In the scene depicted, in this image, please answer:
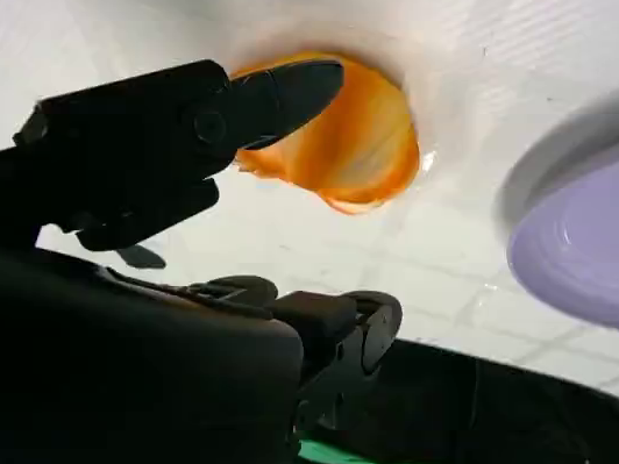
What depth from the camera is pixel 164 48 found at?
21.5cm

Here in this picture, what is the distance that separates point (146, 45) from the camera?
0.217 m

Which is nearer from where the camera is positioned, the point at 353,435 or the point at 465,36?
the point at 465,36

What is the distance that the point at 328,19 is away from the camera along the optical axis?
7.13 inches

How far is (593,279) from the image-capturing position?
11.02 inches

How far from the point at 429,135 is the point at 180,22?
0.412 feet

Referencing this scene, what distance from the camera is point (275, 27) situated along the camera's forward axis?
190mm

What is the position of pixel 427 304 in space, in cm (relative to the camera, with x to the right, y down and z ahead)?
(9.9, 6.0, 38.1)

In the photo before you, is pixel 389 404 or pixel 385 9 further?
pixel 389 404

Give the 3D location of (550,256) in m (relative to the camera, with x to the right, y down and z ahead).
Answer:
(0.142, 0.014, 0.267)

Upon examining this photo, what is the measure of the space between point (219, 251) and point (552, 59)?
29.0 cm

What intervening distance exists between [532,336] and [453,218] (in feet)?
0.603

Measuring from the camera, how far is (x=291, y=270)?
0.387 m

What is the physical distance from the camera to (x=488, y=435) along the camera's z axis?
74.2 cm

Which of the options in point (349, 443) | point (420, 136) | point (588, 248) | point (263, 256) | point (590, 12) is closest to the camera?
point (590, 12)

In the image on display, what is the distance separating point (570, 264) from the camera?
27.3 centimetres

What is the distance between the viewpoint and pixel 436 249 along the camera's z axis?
30.6cm

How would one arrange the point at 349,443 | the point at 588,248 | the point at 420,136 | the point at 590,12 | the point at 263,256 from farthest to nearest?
the point at 349,443, the point at 263,256, the point at 588,248, the point at 420,136, the point at 590,12

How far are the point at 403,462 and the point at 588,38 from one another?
0.717m

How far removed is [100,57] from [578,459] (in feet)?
2.870

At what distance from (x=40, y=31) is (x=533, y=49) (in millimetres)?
228

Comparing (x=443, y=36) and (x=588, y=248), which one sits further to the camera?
(x=588, y=248)

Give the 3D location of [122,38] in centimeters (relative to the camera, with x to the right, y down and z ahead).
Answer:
(-8.9, -9.3, 21.7)
